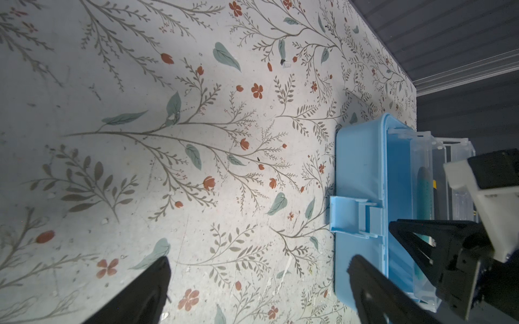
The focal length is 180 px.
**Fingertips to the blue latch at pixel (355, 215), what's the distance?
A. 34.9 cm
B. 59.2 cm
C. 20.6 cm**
C

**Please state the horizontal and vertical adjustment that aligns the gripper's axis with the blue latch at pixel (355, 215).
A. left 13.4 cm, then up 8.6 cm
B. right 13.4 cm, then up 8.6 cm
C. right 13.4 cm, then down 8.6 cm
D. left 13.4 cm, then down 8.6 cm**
C

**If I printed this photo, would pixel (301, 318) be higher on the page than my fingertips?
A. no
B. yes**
A

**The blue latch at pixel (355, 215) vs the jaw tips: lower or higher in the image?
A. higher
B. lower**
A

